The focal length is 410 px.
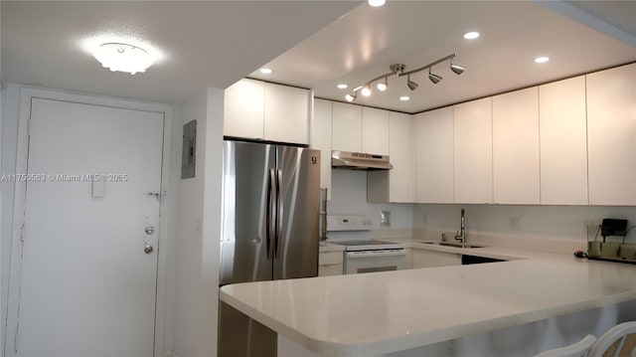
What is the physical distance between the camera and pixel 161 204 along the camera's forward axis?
11.1ft

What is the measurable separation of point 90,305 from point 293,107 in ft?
7.17

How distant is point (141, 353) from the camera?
10.7 ft

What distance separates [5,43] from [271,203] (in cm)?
182

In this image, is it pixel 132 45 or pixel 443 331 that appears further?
pixel 132 45

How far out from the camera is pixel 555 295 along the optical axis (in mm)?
1655

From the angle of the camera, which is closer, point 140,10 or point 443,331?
point 443,331

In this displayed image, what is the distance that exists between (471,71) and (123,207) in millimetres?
2845

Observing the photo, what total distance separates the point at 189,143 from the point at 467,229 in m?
2.87

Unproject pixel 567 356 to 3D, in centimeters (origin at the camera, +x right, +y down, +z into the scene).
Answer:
(68, 49, 113)

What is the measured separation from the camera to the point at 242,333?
2.92 metres

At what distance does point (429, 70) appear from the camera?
292cm

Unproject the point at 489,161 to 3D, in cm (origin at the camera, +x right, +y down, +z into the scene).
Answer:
(154, -15, 372)

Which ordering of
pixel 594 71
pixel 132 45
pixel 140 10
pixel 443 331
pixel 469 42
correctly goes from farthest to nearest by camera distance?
pixel 594 71 > pixel 469 42 > pixel 132 45 > pixel 140 10 > pixel 443 331

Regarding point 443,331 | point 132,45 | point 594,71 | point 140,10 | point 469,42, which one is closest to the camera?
point 443,331

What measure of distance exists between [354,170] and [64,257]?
9.08ft

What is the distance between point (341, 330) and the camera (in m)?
1.14

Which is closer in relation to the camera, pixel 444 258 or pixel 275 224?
pixel 275 224

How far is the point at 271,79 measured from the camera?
334cm

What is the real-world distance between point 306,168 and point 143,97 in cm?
139

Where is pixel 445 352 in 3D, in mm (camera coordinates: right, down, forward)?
(486, 662, 1576)

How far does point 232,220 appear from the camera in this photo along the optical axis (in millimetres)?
2961

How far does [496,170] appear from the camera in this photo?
3664 millimetres
